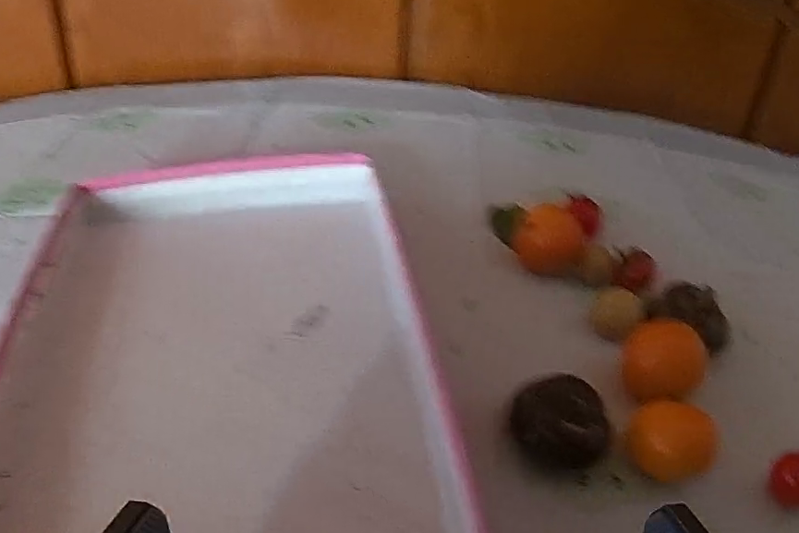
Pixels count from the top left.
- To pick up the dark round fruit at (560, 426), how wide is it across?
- 4 centimetres
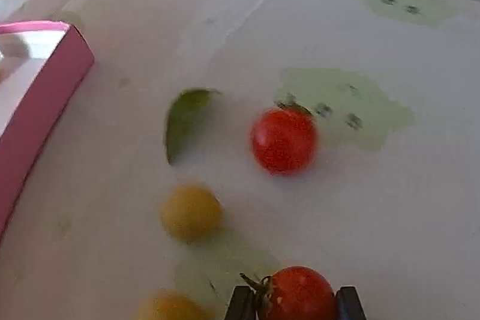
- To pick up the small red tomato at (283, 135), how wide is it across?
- 3 centimetres
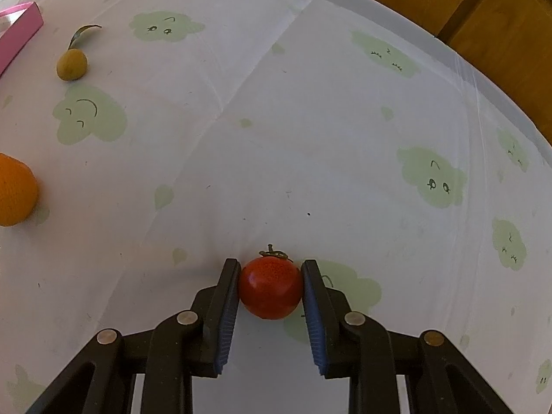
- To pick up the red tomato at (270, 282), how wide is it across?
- 3 centimetres
